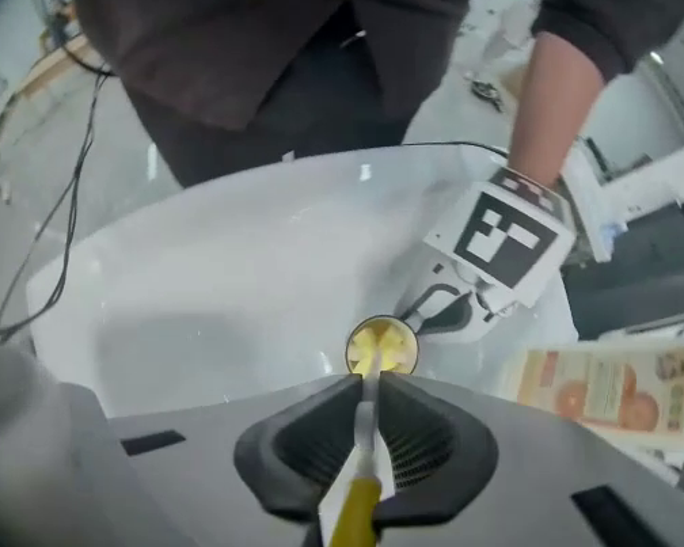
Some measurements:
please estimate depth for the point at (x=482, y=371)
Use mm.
It's 205 millimeters away.
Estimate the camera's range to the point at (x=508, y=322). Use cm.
That's 22.9 centimeters.
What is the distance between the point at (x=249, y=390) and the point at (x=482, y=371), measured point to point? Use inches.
My estimate is 11.0 inches.
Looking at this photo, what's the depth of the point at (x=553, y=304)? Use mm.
It's about 243 millimeters away.
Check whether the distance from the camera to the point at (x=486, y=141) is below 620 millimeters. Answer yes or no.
no
